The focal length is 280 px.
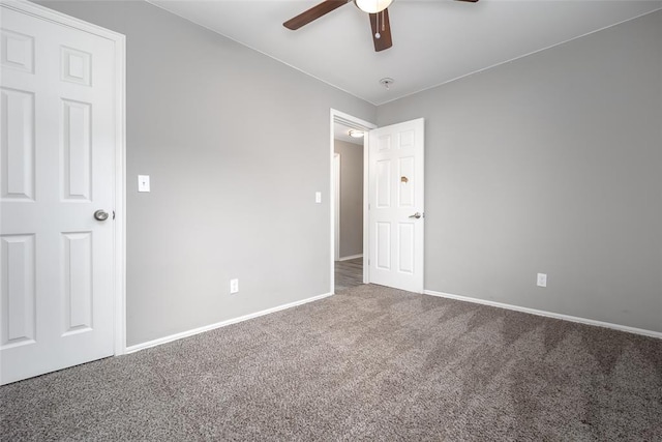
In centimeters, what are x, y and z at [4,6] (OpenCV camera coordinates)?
(-175, -115, 152)

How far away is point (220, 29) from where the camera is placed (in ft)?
7.56

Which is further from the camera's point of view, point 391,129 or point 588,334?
point 391,129

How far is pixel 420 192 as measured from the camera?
338 cm

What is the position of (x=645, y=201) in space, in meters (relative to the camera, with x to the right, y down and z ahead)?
(2.41, -0.15, 2.17)

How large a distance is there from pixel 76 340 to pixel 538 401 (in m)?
2.64

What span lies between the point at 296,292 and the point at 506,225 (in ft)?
7.36

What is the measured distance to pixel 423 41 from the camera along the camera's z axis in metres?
2.47

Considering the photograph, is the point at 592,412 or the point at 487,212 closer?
the point at 592,412

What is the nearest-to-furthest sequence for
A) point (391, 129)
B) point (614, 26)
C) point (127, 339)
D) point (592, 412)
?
point (592, 412) → point (127, 339) → point (614, 26) → point (391, 129)

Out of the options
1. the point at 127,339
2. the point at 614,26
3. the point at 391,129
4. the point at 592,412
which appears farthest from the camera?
the point at 391,129

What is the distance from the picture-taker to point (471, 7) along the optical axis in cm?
203

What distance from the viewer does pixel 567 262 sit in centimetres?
251

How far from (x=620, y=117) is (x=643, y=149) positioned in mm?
308

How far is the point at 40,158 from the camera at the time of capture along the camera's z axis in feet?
5.37

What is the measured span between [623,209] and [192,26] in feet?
12.1

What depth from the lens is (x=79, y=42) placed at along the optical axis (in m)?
1.74

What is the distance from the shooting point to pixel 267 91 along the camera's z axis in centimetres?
268

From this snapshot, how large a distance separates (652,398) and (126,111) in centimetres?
345

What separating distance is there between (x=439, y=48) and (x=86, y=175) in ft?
9.61

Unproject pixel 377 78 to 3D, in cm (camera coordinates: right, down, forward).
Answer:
(51, -158, 314)

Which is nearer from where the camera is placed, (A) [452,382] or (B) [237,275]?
(A) [452,382]

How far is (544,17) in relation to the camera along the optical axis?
216 cm
